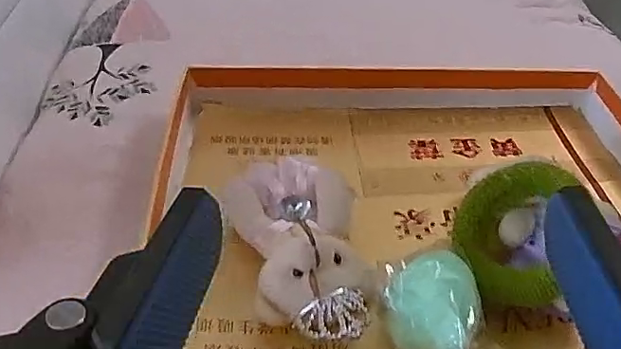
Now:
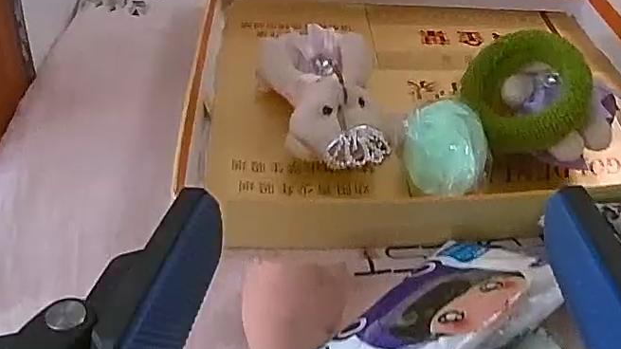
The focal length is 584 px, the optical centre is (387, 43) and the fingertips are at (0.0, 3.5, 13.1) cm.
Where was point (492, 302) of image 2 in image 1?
out of view
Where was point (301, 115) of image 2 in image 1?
[270, 274]
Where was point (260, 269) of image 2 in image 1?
out of view
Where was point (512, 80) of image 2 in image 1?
[510, 216]
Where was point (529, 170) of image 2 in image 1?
[528, 320]
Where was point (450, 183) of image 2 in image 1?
out of view
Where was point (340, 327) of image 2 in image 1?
out of view
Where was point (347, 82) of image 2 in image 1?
[321, 237]
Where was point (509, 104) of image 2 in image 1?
[507, 246]
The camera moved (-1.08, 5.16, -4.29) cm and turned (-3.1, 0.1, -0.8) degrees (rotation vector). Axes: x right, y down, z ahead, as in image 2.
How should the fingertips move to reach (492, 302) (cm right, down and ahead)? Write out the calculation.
Same point in image 1: out of view, so can't triangulate
Estimated depth ≈ 17.9 cm
Right of the camera ≈ 3.5 cm
Down from the camera ≈ 8.6 cm
From the fingertips = (right, down, depth) − fingertips = (3.5, 8.6, 17.9) − (0.0, 3.5, 13.1) = (3.5, 5.1, 4.8) cm
Would closing now pinch that exact spot? no
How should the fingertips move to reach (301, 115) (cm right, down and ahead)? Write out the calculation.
Same point in image 1: (270, 274)
Lens distortion: too large to triangulate
Estimated depth ≈ 28.3 cm
Right of the camera = (x − centre x) × depth ÷ focal length = (301 − 387) × 28.3 ÷ 584 = -4.2 cm
Down from the camera = (y − centre y) × depth ÷ focal length = (115 − 43) × 28.3 ÷ 584 = 3.5 cm
From the fingertips = (right, down, depth) − fingertips = (-4.2, 3.5, 28.3) − (0.0, 3.5, 13.1) = (-4.2, 0.0, 15.2) cm
Would closing now pinch that exact spot? no
